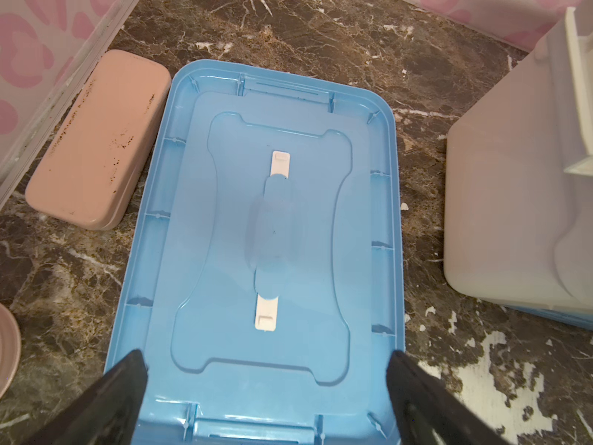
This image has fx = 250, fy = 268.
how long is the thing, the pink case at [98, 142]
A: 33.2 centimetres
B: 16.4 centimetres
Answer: B
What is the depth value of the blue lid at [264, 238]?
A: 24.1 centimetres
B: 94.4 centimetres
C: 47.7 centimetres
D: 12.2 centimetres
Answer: A
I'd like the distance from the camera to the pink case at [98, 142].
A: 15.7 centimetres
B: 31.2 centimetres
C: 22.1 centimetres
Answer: C
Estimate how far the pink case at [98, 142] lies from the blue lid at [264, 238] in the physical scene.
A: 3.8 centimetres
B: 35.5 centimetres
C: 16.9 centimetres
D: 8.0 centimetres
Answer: C
